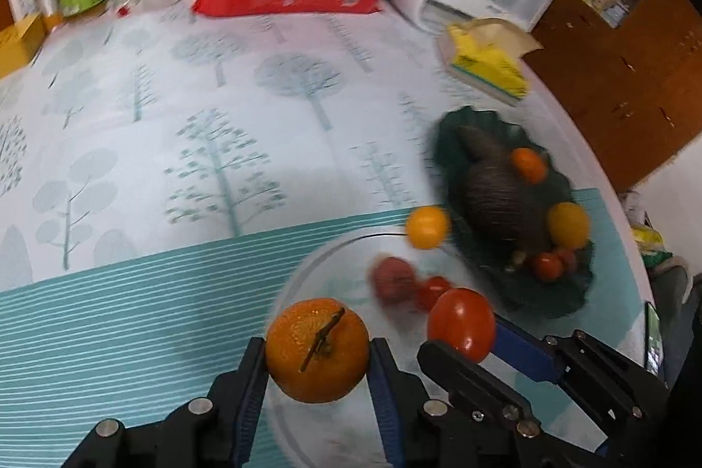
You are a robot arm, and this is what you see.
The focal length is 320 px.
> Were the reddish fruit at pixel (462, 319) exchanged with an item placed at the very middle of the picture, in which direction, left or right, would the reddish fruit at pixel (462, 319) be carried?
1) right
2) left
2)
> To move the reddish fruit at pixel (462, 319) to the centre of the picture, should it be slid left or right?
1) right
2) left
2)
